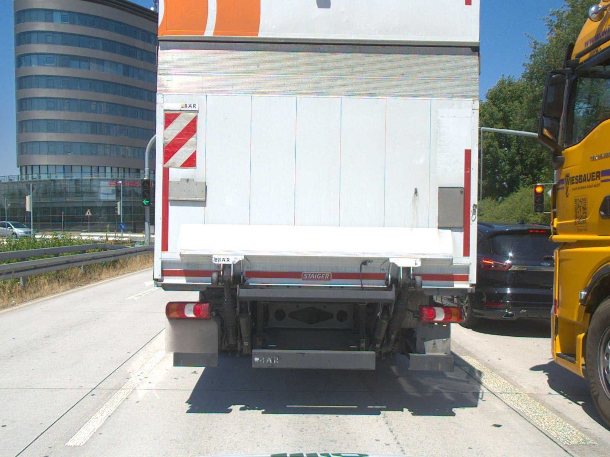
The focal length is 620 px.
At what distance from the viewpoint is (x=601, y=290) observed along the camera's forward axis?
532 centimetres

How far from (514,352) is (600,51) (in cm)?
382

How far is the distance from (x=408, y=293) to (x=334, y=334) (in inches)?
30.7

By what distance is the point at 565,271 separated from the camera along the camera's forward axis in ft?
19.3

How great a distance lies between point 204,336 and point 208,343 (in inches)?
3.8

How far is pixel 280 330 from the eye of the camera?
5.32 m

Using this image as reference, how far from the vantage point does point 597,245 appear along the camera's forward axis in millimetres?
5289

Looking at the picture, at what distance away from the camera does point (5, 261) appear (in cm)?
1272

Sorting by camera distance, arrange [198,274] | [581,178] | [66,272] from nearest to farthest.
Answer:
[198,274], [581,178], [66,272]

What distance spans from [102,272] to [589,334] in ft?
50.6

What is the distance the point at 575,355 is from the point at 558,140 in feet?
6.21

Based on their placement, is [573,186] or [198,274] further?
[573,186]

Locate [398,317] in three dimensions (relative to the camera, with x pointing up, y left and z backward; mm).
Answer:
(-820, -900, -5995)

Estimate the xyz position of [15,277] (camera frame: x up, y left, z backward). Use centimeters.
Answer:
(-94, 587, -1232)

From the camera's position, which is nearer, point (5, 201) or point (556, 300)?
point (556, 300)

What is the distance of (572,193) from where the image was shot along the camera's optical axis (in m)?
5.76

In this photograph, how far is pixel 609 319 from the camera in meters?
4.99

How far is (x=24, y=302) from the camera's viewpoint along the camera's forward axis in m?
12.0

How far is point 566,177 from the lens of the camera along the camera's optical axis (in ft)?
19.3

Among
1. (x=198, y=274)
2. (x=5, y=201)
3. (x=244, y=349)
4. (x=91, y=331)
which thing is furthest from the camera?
(x=5, y=201)

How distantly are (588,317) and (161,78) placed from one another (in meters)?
4.11

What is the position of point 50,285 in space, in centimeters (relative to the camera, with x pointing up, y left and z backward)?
(-126, 594, -1418)

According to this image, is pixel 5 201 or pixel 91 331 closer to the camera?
pixel 91 331
